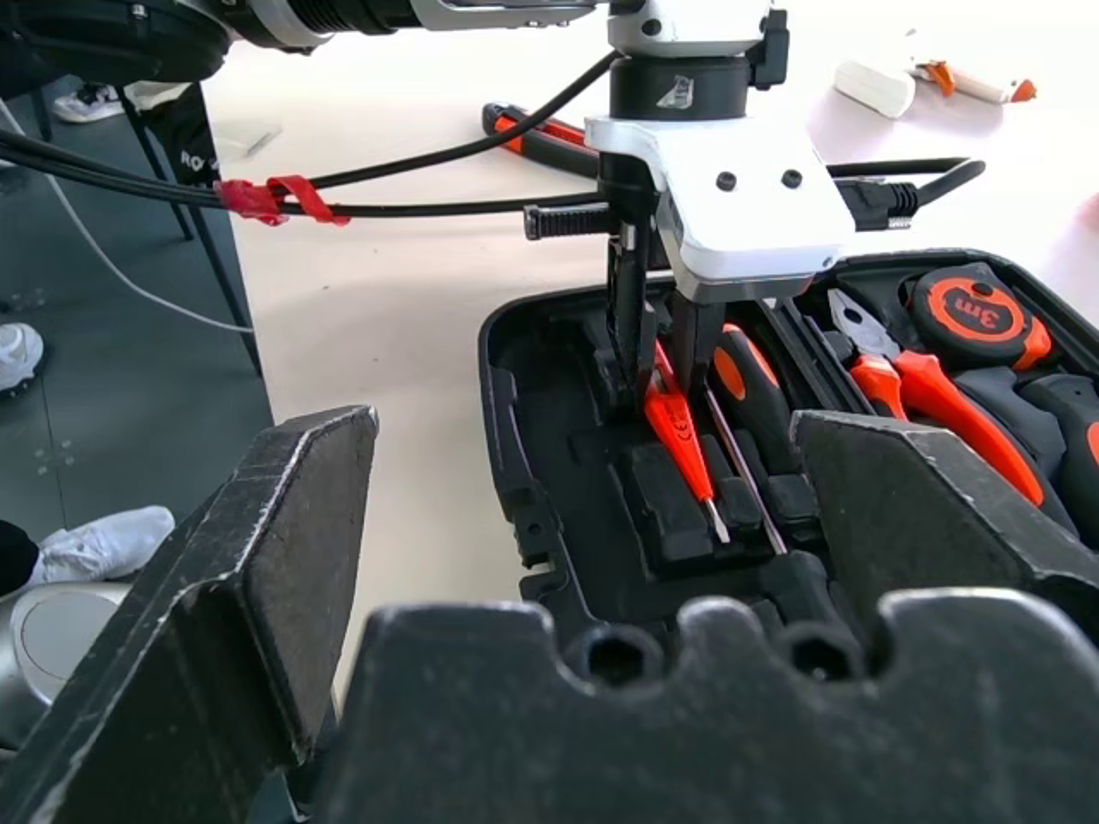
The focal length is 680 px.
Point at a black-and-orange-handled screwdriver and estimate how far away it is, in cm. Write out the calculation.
Position in the image: (749, 390)
Endpoints: (728, 414), (782, 388)
Span in pixels = √((782 - 728)² + (414 - 388)²) = 60 px
Real span ≈ 2.4 cm
Depth = focal length × real span / span in pixels = 680 × 2.4 / 60 = 27.2 cm
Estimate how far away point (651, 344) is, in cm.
27.0
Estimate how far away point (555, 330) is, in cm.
30.9
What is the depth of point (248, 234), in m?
0.377
